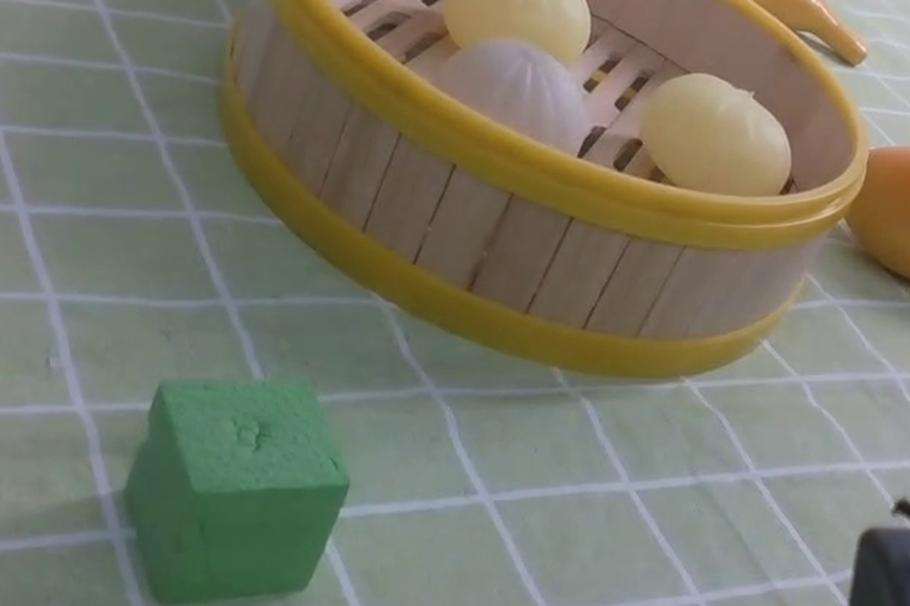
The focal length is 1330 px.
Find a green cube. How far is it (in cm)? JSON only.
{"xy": [239, 477], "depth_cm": 27.2}
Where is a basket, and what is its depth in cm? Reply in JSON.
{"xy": [613, 274], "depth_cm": 38.4}
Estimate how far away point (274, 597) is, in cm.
29.3
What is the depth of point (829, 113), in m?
0.482
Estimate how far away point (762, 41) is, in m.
0.523
